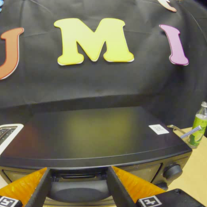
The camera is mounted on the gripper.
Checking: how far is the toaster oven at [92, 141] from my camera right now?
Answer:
I'd say 0.204 m.
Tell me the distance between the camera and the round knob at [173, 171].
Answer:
The round knob at [173, 171] sits about 0.161 m away.
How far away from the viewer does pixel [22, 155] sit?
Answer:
Its depth is about 0.154 m.
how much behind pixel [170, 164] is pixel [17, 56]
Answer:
Depth difference is 0.293 m.
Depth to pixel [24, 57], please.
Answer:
It's 0.470 m away.
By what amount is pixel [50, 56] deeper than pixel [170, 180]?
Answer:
The gap is 0.336 m.
